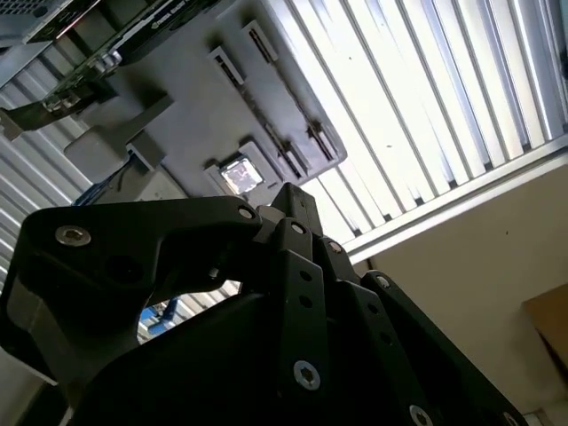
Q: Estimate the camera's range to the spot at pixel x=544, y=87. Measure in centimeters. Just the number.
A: 33.3
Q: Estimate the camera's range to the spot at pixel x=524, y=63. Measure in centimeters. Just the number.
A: 32.2
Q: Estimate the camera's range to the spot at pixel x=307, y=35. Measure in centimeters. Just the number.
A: 31.2
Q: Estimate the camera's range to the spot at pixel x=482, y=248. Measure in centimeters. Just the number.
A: 115.7
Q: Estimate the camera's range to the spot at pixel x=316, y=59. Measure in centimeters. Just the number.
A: 32.2
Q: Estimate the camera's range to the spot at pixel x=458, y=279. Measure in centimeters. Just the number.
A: 121.7
